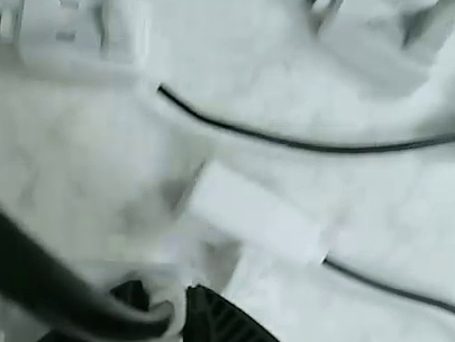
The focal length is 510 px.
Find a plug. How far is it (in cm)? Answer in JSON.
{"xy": [70, 33], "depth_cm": 18.5}
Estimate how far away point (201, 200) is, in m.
0.171
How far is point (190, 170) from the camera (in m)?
0.200
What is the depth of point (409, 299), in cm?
20.5
